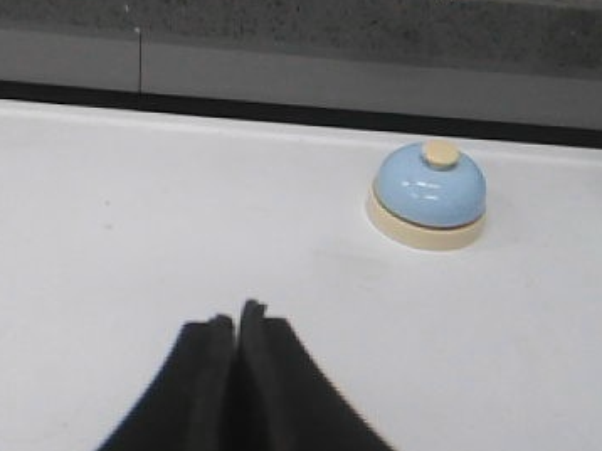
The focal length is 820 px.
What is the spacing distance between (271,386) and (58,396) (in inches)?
10.31

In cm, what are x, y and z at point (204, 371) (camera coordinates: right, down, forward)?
(-1.2, 1.8, 10.5)

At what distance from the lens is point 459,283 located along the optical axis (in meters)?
0.42

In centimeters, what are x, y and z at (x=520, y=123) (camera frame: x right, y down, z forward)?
(13.8, -6.5, 53.3)

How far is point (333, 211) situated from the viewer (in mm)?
457

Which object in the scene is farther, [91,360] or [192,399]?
[91,360]

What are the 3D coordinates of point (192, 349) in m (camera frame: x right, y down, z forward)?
(-0.015, 0.017, 0.112)

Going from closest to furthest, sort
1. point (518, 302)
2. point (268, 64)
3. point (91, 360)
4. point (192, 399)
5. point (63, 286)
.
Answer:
point (192, 399)
point (91, 360)
point (63, 286)
point (518, 302)
point (268, 64)

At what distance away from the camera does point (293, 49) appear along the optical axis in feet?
1.61

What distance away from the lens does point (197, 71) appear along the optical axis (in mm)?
508

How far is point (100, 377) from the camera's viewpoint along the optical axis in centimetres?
34.7

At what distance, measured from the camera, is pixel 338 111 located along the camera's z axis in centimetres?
55.4

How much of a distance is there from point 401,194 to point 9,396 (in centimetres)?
21.6

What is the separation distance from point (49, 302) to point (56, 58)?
7.25 inches

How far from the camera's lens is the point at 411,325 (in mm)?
396

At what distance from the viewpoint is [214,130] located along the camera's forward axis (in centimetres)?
50.5

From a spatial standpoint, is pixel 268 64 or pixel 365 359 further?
pixel 268 64

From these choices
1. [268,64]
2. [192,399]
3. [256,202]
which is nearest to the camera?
[192,399]

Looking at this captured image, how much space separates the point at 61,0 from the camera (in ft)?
1.50

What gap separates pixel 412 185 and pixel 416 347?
0.291ft

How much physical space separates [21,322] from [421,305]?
7.42 inches

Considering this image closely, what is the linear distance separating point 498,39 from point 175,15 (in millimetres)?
187

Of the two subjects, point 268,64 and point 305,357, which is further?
point 268,64
